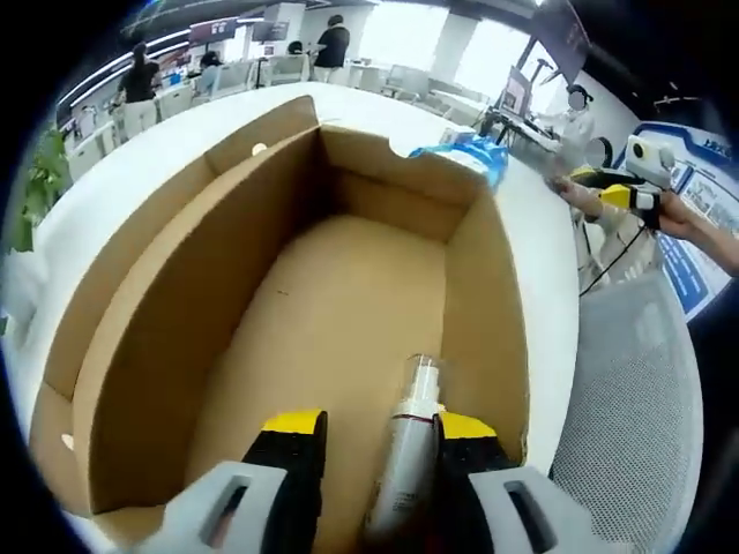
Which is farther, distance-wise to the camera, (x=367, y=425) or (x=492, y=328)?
(x=367, y=425)

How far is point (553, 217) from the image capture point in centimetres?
40.6

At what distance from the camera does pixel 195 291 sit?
9.6cm

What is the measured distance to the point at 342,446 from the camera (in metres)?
0.126

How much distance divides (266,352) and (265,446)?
8.8 cm

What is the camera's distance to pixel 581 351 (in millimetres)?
223

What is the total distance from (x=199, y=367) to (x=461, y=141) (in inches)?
19.69

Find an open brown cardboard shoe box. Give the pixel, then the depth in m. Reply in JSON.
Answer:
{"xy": [174, 289], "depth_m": 0.080}

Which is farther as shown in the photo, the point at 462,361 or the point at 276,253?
the point at 276,253

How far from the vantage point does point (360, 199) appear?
0.214 metres

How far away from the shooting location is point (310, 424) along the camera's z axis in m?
0.087

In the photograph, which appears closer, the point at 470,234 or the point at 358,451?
the point at 358,451

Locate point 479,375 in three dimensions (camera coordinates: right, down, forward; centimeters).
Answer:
(4.9, 3.7, 11.0)

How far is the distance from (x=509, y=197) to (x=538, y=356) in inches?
12.32

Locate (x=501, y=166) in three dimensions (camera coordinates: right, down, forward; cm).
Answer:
(22.6, -24.9, 36.3)

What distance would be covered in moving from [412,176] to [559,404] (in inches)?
10.03

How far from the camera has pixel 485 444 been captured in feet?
0.239

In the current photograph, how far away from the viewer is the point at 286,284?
0.176m

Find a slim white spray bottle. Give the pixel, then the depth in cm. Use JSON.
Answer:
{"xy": [404, 473], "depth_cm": 9.5}
